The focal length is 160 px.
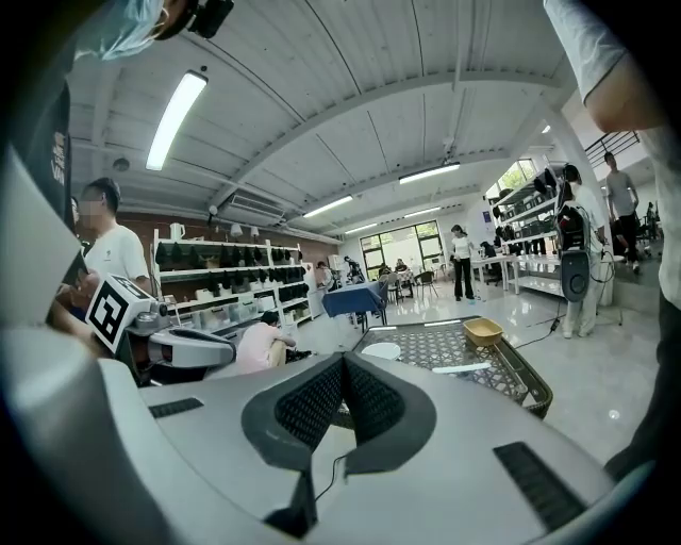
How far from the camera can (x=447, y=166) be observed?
2303 millimetres

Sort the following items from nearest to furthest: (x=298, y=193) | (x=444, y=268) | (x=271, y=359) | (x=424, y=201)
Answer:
(x=271, y=359)
(x=298, y=193)
(x=424, y=201)
(x=444, y=268)

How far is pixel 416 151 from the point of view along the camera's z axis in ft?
7.757

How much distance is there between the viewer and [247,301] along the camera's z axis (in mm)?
2276

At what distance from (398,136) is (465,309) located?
310.8 centimetres

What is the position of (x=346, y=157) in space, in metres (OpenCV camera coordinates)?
(0.039, -1.978, 2.373)

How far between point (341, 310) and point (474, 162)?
3888 millimetres

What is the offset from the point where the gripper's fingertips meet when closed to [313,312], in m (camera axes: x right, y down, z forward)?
(-0.790, 0.967, 3.947)

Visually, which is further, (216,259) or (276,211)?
(276,211)

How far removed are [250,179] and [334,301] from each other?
8.339 feet

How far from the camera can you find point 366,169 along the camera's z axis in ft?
9.186

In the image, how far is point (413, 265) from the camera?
520.9 centimetres

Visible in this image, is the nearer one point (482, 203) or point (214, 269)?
point (214, 269)

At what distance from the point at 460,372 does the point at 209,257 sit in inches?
123.03

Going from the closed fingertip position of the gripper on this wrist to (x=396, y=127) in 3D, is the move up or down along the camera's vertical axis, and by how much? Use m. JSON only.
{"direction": "up", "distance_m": 2.173}

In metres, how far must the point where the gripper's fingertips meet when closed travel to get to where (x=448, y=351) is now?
0.606

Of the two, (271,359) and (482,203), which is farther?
(482,203)

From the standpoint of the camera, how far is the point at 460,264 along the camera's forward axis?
9.703 ft

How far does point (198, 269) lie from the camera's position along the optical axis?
180.8cm

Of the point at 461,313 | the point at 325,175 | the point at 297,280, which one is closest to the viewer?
the point at 461,313

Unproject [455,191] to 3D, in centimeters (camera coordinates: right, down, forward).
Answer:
(342.2, -251.7, 399.8)

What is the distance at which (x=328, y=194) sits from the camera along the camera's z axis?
3532 mm

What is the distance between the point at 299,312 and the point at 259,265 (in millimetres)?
1442

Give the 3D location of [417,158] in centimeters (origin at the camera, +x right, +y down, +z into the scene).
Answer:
(142.9, -224.0, 255.6)

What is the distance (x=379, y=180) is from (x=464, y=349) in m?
3.466

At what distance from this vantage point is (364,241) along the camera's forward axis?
550.4 cm

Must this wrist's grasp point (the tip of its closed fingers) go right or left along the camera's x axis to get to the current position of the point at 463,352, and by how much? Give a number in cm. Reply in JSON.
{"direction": "right", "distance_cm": 43.1}
